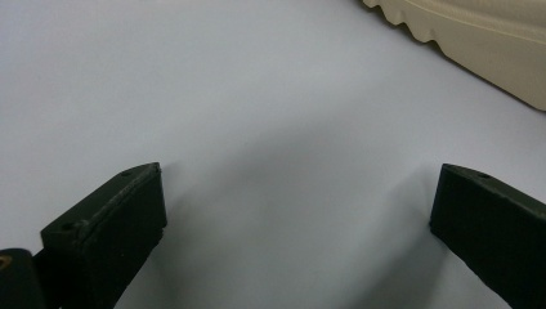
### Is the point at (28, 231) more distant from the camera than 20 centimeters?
nope

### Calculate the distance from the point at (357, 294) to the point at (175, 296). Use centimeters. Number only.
6.6

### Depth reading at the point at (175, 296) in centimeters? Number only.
8.6

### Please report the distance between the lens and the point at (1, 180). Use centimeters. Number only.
12.1

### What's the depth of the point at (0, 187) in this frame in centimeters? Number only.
12.0

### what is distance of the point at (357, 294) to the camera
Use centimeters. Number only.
10.5

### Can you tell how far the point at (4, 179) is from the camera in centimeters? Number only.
12.1

